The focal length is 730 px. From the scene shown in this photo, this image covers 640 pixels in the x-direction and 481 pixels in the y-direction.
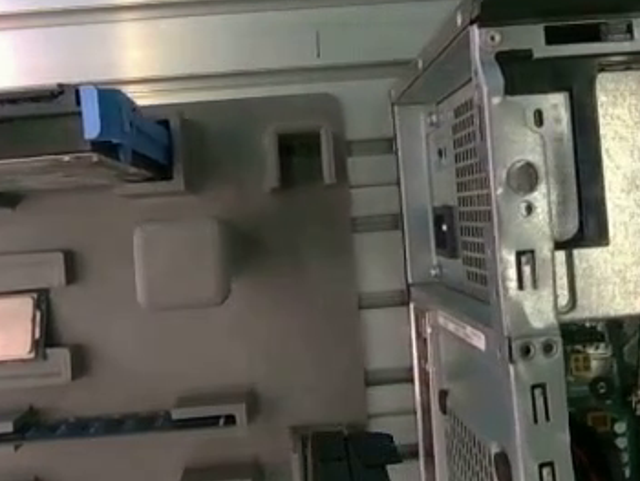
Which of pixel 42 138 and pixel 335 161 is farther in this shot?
pixel 335 161

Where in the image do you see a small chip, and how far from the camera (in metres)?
(4, 328), 0.355 metres

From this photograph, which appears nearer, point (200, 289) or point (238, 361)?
point (200, 289)

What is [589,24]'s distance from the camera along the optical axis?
0.21 m

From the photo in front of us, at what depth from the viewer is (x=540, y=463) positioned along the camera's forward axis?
21.0 cm

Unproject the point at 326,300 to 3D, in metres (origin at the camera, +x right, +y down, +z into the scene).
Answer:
(0.003, 0.030, 0.373)

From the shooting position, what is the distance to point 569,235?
213 mm

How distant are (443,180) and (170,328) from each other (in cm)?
15.4

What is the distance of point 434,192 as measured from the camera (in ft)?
1.16

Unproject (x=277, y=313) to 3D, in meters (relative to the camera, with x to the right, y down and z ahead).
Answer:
(-0.022, 0.037, 0.371)

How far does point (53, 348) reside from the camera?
0.36 metres

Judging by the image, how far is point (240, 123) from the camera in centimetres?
36.6

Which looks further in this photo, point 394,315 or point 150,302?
point 394,315

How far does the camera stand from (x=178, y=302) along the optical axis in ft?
0.76

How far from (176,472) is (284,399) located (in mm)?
65

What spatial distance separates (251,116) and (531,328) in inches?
8.01

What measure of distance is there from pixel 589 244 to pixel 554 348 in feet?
0.11

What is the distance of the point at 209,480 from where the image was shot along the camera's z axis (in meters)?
0.35
